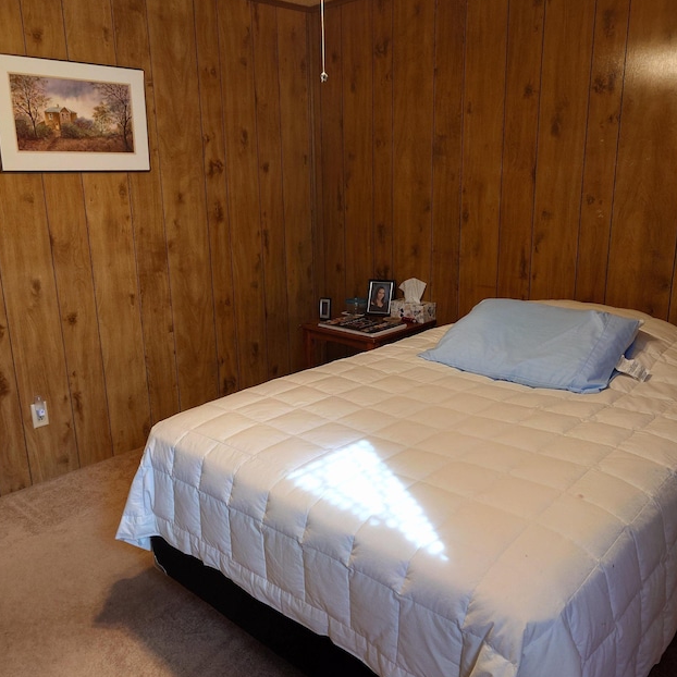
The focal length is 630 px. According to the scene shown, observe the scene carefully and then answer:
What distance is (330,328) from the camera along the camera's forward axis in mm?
3395

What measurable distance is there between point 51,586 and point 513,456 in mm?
1680

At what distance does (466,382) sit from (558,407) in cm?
38

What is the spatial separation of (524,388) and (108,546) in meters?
1.71

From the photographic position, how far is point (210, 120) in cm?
337

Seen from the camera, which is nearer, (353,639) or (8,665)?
(353,639)

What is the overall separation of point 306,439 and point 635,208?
1.81m

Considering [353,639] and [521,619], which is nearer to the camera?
[521,619]

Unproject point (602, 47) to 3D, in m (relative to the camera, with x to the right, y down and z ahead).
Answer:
(1.12, -1.23, 2.66)

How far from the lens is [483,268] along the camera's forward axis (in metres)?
3.24

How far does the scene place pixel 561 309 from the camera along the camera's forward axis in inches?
98.0

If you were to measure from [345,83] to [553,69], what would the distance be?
4.15 feet

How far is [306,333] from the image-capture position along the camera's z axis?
354cm

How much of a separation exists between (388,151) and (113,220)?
5.00ft

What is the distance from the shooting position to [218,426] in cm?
197

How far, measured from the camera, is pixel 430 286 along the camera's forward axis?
3.48 meters

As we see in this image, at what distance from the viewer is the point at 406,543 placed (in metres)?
1.35

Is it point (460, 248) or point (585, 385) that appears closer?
point (585, 385)

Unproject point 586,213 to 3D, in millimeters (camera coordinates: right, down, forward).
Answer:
(1118, -562, 2832)

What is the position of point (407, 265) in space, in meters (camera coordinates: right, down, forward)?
(0.39, -0.42, 3.56)

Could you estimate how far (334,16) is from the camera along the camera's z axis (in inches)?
142

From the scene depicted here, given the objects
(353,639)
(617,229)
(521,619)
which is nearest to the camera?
(521,619)

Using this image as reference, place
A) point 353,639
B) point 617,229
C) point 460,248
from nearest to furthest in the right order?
point 353,639
point 617,229
point 460,248
